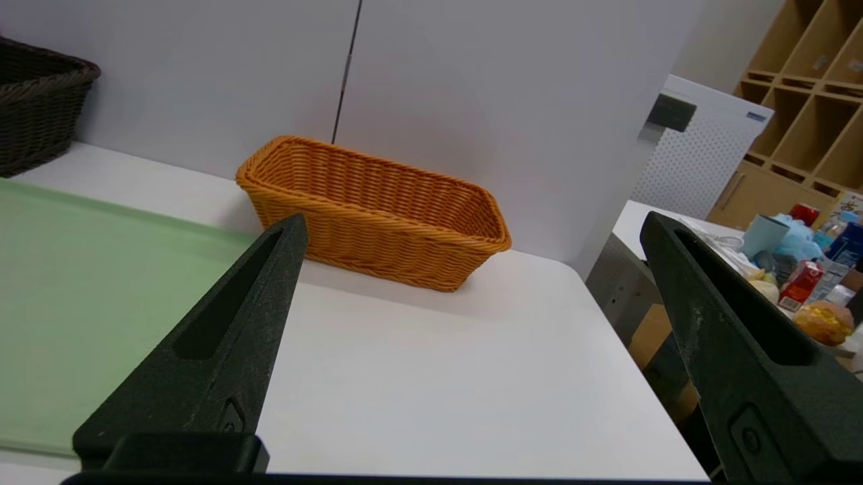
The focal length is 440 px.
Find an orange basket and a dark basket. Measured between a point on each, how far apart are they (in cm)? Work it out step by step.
Orange basket: at (406, 224), depth ~ 43.4 cm
Dark basket: at (31, 140), depth ~ 46.8 cm
Offset across the image ~ 41.7 cm
Depth offset = 46.8 - 43.4 = 3.4 cm
Distance = sqrt(offset across the image**2 + depth offset**2) = sqrt(41.7**2 + 3.4**2) = 41.8 cm
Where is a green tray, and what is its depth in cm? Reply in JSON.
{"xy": [109, 267], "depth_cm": 38.3}
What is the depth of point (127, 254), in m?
0.40
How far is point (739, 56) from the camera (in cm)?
277.6
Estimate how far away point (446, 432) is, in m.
0.33
